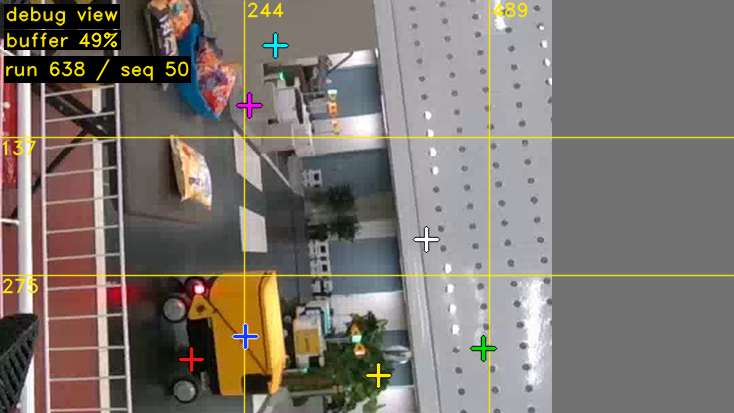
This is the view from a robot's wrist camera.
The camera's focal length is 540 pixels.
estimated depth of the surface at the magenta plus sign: 6.41 metres
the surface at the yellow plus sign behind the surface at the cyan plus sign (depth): 5.83 metres
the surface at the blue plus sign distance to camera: 3.38 metres
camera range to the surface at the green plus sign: 0.43 metres
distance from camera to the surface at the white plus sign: 0.44 metres
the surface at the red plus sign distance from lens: 3.57 metres
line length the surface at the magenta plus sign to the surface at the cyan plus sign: 4.20 metres
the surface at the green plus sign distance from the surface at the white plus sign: 0.09 metres
